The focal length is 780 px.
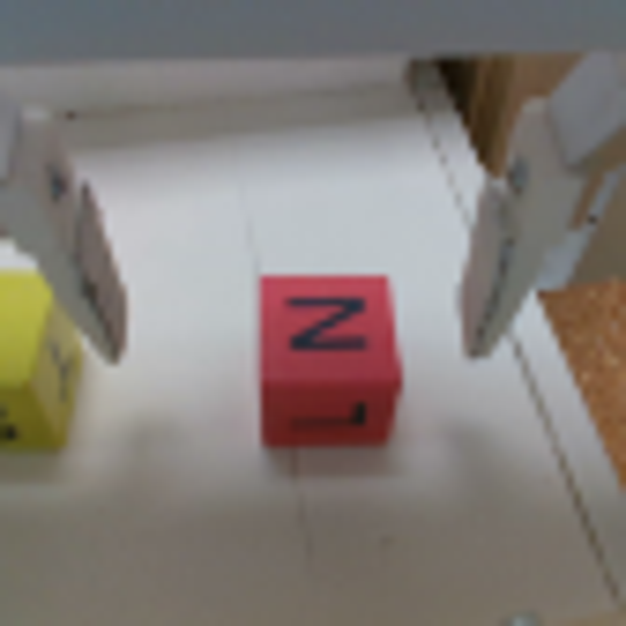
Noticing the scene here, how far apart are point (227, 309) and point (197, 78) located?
0.322ft

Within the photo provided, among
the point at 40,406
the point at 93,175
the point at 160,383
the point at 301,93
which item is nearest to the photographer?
the point at 40,406

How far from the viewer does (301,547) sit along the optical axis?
20.1 centimetres

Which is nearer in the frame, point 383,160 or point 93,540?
point 93,540

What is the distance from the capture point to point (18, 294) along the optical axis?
0.200 meters

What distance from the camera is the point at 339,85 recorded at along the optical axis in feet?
0.994

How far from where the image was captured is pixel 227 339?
23.7 centimetres

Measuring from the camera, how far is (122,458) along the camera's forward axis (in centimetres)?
21.3

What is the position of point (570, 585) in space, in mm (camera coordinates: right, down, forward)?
(62, 68, 197)

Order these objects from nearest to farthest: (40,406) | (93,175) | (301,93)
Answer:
(40,406)
(93,175)
(301,93)

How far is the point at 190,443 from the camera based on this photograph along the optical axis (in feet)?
0.711

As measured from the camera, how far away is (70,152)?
0.280m

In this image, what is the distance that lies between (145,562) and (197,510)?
18 mm

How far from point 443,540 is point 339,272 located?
0.300 feet

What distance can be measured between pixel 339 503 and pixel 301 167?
12.6 centimetres

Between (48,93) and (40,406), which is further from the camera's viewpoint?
(48,93)

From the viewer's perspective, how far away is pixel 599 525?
20.7cm

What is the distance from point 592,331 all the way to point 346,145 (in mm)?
172

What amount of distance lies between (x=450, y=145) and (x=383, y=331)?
0.116 metres

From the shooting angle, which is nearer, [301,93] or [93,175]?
[93,175]

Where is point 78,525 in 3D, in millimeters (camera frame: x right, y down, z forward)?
(-62, 54, 202)

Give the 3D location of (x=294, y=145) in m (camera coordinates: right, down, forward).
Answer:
(-0.010, -0.062, 0.286)

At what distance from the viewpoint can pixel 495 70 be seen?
1.020 ft
